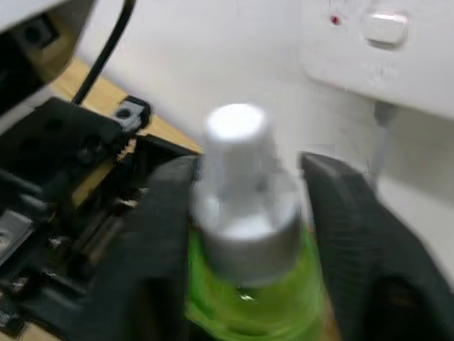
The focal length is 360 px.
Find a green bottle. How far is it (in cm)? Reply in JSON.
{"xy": [237, 227], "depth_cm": 8.0}
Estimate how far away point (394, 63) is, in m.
0.158
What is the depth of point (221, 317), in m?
0.096
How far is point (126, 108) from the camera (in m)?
0.156
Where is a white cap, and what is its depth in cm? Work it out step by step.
Pixel: (247, 209)
Edge pixels: (236, 105), (253, 286)
Span in the image = √((253 - 236)² + (286 - 105)²) = 182 px
Physical span ≈ 4.4 cm
Depth = focal length × physical span / span in the image = 360 × 4.4 / 182 = 8.7 cm
